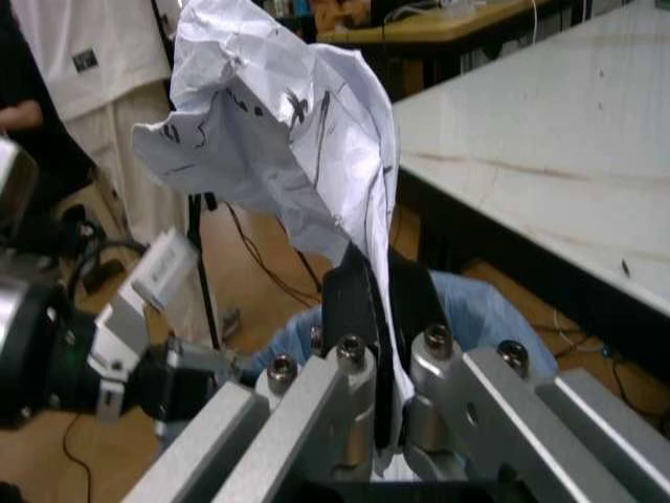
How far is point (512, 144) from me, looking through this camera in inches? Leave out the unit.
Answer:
13.2
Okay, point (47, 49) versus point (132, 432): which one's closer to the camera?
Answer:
point (47, 49)
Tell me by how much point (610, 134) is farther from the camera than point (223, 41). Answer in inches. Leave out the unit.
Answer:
7.3
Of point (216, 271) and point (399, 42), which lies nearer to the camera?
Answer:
point (399, 42)
